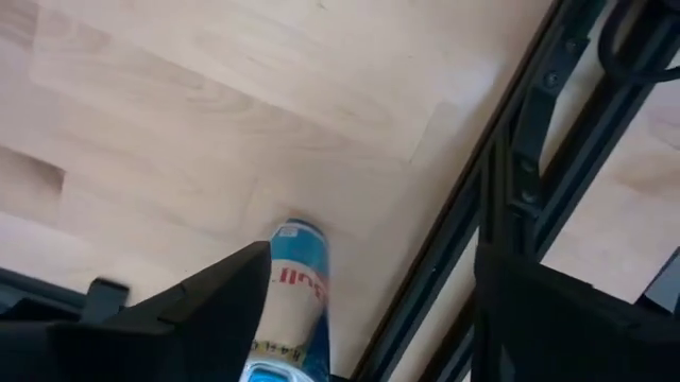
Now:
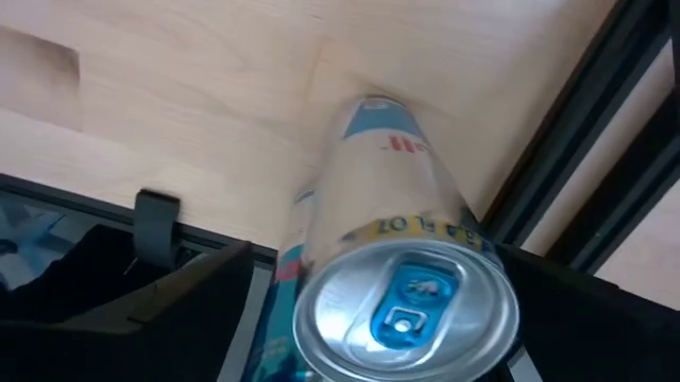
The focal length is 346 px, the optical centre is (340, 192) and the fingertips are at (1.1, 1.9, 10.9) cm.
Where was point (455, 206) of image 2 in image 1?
[302, 333]
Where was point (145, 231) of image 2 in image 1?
[93, 312]
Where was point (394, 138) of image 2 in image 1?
[285, 269]
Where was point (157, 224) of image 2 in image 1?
[105, 308]
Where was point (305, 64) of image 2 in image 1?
[243, 192]
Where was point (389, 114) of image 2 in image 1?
[295, 243]
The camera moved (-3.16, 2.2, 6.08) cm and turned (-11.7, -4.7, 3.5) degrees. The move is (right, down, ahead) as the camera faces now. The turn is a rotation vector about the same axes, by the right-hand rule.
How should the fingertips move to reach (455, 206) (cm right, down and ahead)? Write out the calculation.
Same point in image 1: (302, 333)
Lens distortion: small
Corrected for the turn = (302, 333) rotated by (11.7, 4.7, -3.5) degrees = (338, 257)
Disparity in x = 338 - 455 = -117 px
Pixels from centre = 338 - 340 = -2 px
Depth = (focal length · move right - pixels from centre · move ahead) / disparity = (346 · (-3.16) - (-2) · 6.08) / (-117) = (-1093.36 - (-12.16)) / (-117) = -1081.2 / (-117) = 9.2 cm
Right of the camera = (x - centre x) · depth / focal length = (455 - 340) · 9.2 / 346 = 3.1 cm
Down from the camera = (y - centre y) · depth / focal length = (206 - 192) · 9.2 / 346 = 0.4 cm
Offset = (right, down, depth) - fingertips = (3.1, 0.4, 9.2) - (1.1, 1.9, 10.9) = (2.0, -1.5, -1.7) cm
Between the fingers? no
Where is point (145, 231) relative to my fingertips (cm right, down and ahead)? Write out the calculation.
Same point in image 1: (93, 312)
Lens distortion: small, but the parallax is too slight for a reliable depth
Estimated depth ≈ 22.5 cm
Right of the camera = (x - centre x) · depth / focal length = (145 - 340) · 22.5 / 346 = -12.7 cm
Down from the camera = (y - centre y) · depth / focal length = (231 - 192) · 22.5 / 346 = 2.5 cm
Offset = (right, down, depth) - fingertips = (-12.7, 2.5, 22.5) - (1.1, 1.9, 10.9) = (-13.8, 0.6, 11.6) cm
Between the fingers? no
